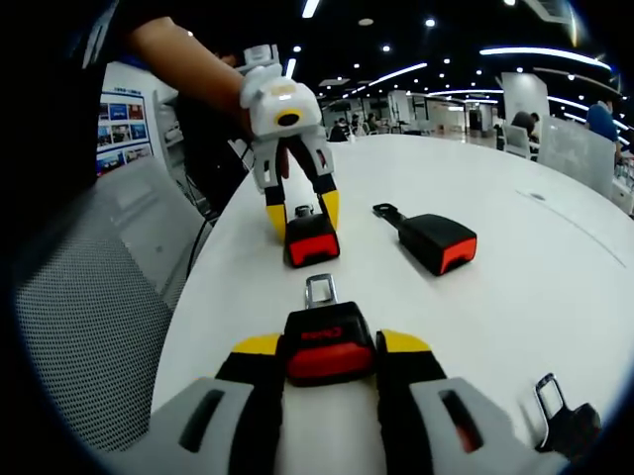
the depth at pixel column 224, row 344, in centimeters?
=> That's 13.4cm.
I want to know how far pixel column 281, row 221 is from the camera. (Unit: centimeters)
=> That's 23.1cm.
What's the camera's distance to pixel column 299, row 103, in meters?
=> Maybe 0.154m.
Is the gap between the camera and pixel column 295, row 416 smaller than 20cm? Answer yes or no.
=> Yes.
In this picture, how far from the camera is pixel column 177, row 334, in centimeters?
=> The depth is 14.3cm.
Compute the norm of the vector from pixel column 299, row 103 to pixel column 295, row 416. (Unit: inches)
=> About 9.0in, straight-line.
